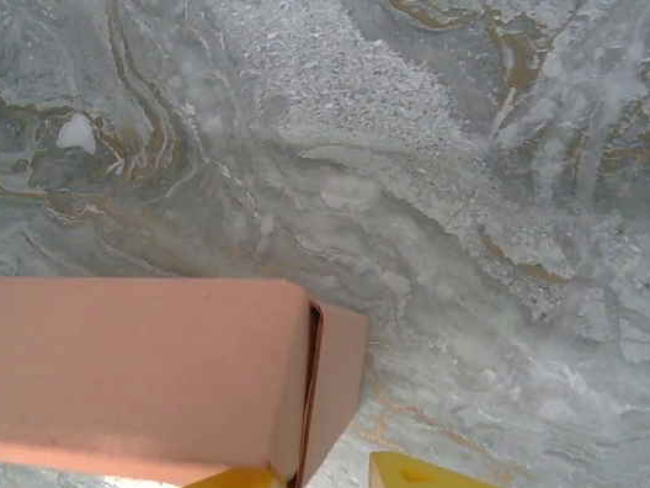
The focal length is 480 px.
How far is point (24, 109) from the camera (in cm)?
23.2
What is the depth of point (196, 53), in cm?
21.6
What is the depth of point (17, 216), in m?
0.230
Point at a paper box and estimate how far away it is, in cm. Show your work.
Pixel: (174, 381)
Endpoints: (132, 477), (149, 278)
Apparent size = √((149 - 132)² + (477 - 278)²) = 200 px
Real size ≈ 4.2 cm
Depth = focal length × real size / apparent size = 480 × 4.2 / 200 = 10.1 cm
